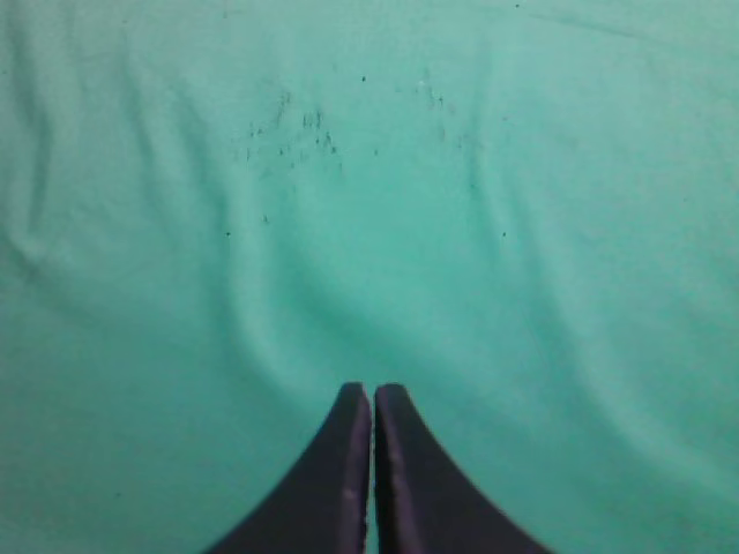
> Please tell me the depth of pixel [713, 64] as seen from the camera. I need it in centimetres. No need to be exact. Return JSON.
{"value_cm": 30}
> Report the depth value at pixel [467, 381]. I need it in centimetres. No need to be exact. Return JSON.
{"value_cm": 26}
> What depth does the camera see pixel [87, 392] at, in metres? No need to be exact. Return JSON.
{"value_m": 0.27}
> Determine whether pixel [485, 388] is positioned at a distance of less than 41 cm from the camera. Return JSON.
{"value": true}
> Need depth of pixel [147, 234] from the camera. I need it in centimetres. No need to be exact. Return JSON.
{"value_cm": 29}
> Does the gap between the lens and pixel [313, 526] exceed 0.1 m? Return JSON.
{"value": false}
